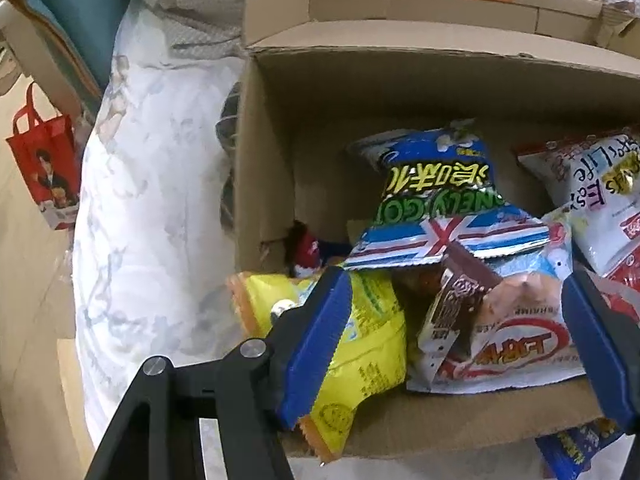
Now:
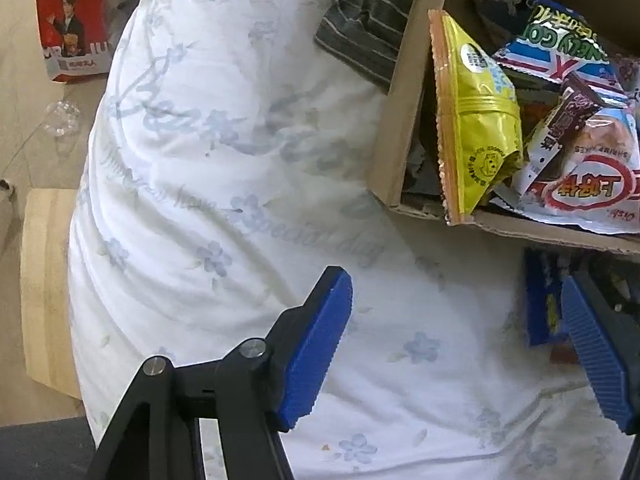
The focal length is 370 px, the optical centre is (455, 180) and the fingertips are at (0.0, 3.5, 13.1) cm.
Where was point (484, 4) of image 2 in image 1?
[353, 155]
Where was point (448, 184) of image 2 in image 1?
[310, 434]
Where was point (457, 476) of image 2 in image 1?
out of view
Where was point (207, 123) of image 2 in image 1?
[154, 330]
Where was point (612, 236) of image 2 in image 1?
[563, 383]
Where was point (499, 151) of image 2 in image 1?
[343, 405]
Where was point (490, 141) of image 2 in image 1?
[331, 399]
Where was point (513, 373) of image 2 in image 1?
out of view
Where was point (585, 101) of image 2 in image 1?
[468, 286]
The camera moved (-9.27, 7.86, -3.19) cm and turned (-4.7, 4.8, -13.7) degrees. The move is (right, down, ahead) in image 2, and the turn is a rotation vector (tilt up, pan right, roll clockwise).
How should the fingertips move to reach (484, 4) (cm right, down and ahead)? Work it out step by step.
Same point in image 1: (353, 155)
Lens distortion: large, but it mostly cancels out here
Without the rotation = (353, 155) rotated by (4.7, -4.8, 13.7) degrees = (331, 95)
Shift in x = 331 - 484 = -153 px
Pixels from centre = 331 - 455 = -124 px
Depth = (focal length * move right - pixels from centre * move ahead) / shift = (370 * (-9.27) - (-124) * (-3.19)) / (-153) = (-3429.9 - 395.56) / (-153) = -3825.46 / (-153) = 25.0 cm
Right of the camera: about 2.1 cm
Down from the camera: about -13.0 cm
From the fingertips = (right, down, depth) - fingertips = (2.1, -13.0, 25.0) - (0.0, 3.5, 13.1) = (2.1, -16.5, 11.9) cm
Between the fingers? no
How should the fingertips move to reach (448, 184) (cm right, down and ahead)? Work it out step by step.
Same point in image 1: (310, 434)
Lens distortion: too large to triangulate
Depth: about 15.5 cm
Right of the camera = (x - centre x) * depth / focal length = (448 - 455) * 15.5 / 370 = -0.3 cm
Down from the camera = (y - centre y) * depth / focal length = (184 - 180) * 15.5 / 370 = 0.2 cm
From the fingertips = (right, down, depth) - fingertips = (-0.3, 0.2, 15.5) - (0.0, 3.5, 13.1) = (-0.3, -3.3, 2.4) cm
Between the fingers? no
